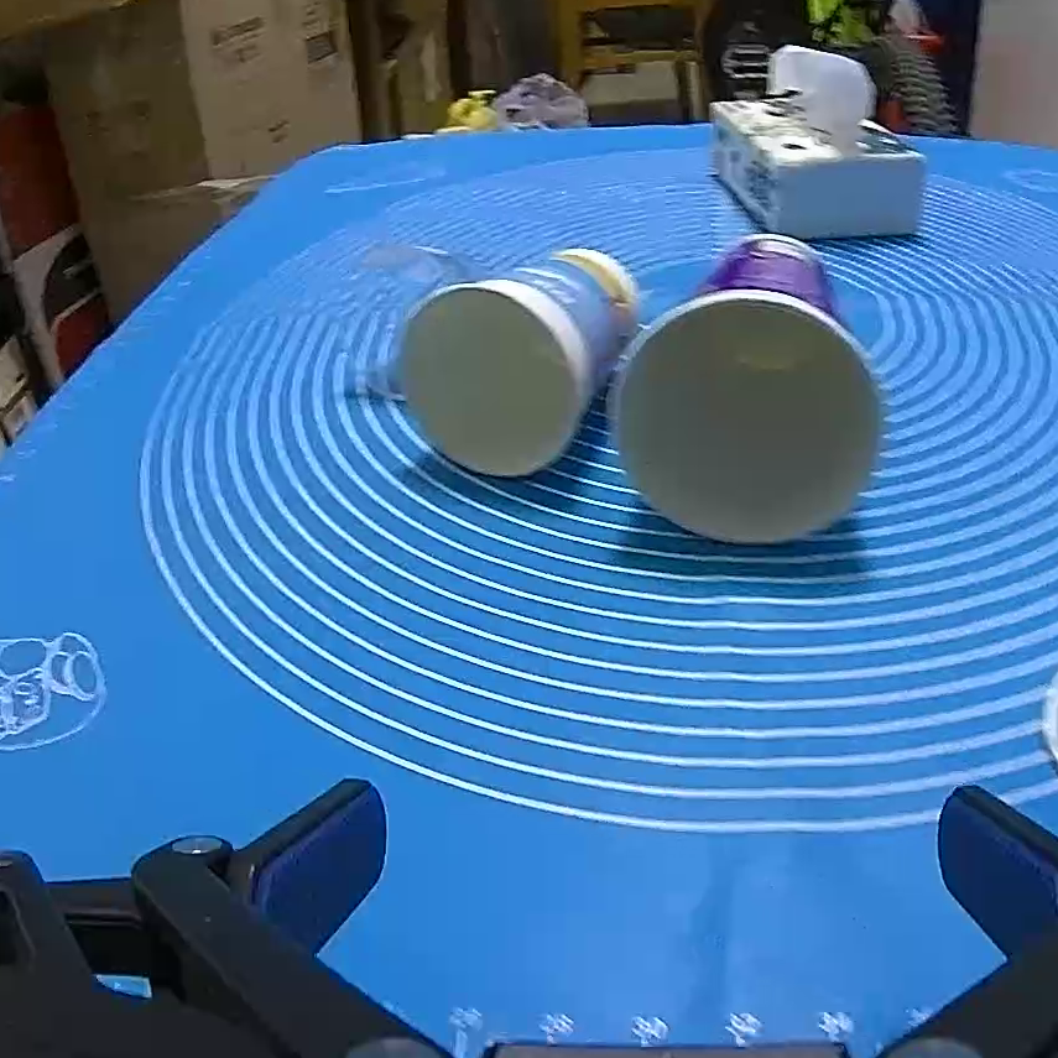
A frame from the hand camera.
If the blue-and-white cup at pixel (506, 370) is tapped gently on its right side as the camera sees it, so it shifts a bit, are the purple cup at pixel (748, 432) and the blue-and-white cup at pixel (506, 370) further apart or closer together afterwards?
further apart

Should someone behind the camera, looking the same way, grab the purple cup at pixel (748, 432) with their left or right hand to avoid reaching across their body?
right

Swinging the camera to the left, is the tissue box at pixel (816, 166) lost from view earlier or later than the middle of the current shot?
earlier

